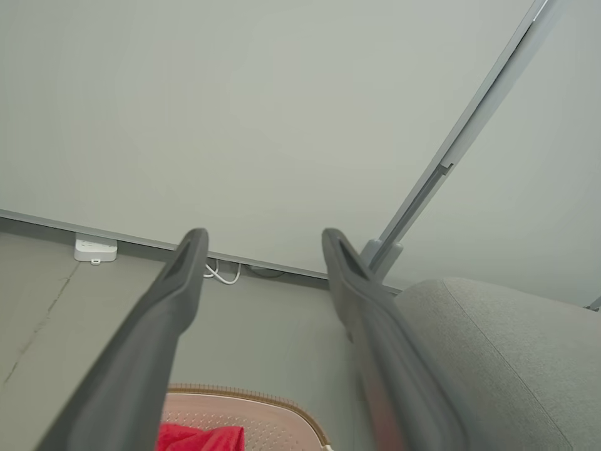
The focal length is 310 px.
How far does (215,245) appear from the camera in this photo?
78.7 centimetres

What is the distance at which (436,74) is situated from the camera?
2.185 feet

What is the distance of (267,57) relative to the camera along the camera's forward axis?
570mm

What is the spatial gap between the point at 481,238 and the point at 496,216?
83 mm

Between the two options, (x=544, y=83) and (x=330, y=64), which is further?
(x=544, y=83)

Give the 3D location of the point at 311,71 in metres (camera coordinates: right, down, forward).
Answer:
(0.023, -0.309, 0.603)

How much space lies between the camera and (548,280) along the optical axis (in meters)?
1.204

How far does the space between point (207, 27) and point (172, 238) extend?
1.563ft

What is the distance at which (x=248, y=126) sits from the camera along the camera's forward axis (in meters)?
0.635

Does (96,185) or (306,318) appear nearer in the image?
(96,185)

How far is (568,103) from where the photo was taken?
0.766 meters

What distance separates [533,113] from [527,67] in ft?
0.393

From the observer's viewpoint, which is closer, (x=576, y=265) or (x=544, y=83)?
(x=544, y=83)

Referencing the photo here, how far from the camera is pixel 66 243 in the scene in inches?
27.81

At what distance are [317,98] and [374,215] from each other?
14.32 inches

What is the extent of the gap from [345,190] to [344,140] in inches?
5.28

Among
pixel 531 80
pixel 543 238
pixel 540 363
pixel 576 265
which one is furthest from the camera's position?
pixel 576 265

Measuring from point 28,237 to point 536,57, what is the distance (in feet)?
4.097

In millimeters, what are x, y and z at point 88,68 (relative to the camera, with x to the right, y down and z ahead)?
(-383, -286, 506)

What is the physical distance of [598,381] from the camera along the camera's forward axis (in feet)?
1.500

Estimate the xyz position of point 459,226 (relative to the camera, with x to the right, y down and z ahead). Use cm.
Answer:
(47.3, 0.2, 94.4)

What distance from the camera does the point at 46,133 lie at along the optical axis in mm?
547

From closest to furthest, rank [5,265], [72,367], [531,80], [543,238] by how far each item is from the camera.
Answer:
1. [72,367]
2. [5,265]
3. [531,80]
4. [543,238]
